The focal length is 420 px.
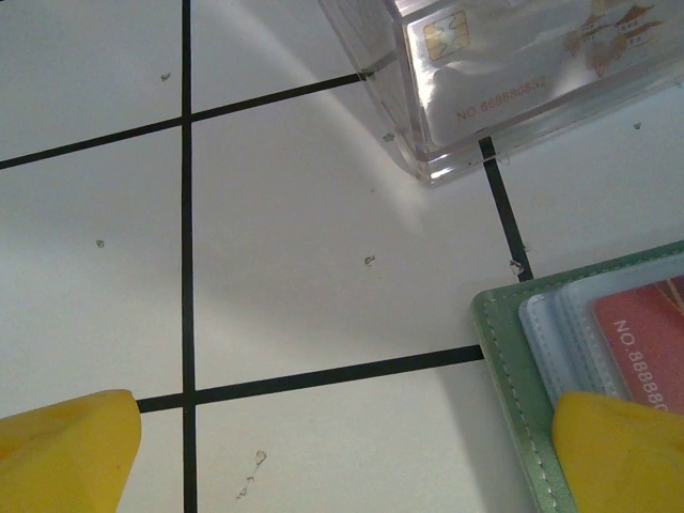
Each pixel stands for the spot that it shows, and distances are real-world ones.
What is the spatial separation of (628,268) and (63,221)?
0.18 m

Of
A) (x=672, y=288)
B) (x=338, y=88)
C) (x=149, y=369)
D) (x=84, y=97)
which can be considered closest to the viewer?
(x=672, y=288)

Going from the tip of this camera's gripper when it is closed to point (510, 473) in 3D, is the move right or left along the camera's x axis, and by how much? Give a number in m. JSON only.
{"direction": "right", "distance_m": 0.040}

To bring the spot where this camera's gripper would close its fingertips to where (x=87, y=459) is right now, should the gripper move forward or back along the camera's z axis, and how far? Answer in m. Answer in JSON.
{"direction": "back", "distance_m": 0.017}

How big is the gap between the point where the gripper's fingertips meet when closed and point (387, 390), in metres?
0.02

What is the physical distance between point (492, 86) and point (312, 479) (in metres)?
0.12

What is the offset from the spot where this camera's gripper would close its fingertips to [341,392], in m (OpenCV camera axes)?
(-0.001, 0.002, 0.021)

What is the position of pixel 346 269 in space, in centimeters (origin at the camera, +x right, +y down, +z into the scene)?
(0.2, 0.3, 12.6)

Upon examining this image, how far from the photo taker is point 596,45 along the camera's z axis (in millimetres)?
116

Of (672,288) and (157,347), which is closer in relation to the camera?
(672,288)

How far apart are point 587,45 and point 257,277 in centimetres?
11.5

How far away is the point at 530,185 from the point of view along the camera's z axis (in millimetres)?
125

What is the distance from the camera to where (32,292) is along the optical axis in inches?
5.65

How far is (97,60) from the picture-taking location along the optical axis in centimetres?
17.8

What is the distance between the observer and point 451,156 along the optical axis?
5.04 inches

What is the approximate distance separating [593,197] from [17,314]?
187mm

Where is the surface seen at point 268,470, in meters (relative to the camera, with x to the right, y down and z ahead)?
(-0.019, 0.056, 0.111)

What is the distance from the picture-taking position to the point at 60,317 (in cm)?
13.8

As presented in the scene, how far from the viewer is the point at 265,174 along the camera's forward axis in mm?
143

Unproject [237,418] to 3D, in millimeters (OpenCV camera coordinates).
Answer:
(-28, 44, 117)

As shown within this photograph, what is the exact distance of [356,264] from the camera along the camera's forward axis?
12.6 cm

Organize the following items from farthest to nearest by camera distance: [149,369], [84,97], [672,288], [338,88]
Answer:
[84,97] → [338,88] → [149,369] → [672,288]

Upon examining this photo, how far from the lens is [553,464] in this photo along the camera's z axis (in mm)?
100

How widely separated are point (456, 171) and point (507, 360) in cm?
5.8

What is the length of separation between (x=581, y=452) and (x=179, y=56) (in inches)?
7.35

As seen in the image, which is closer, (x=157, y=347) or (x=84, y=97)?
(x=157, y=347)

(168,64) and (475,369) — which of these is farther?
(168,64)
